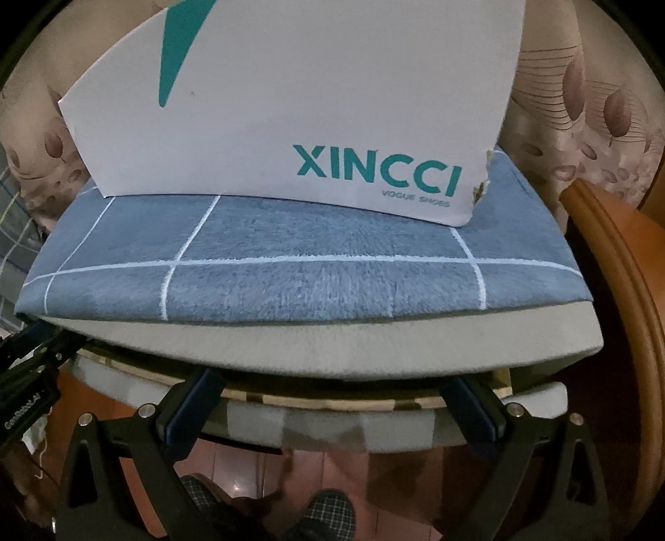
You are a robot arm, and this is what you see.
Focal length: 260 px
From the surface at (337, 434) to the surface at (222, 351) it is 6.2 centimetres.
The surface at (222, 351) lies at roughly 7.9 centimetres from the camera.
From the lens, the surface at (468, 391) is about 7.6 centimetres away.
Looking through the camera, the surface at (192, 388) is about 7.8 centimetres away.
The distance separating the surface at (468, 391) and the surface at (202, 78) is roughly 16.7 centimetres.
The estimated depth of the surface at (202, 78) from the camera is 7.7 centimetres.
